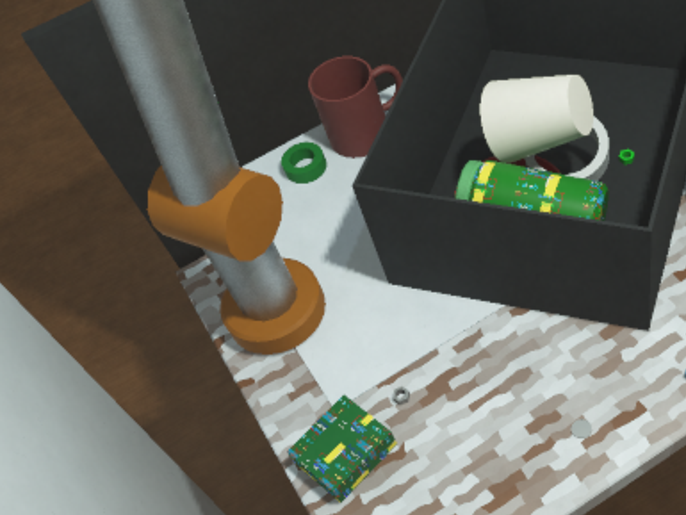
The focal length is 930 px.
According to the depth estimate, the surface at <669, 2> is 108.2 cm from the camera.
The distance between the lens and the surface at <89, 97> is 128.3 cm.
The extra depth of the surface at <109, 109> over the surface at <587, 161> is 20.8 cm.
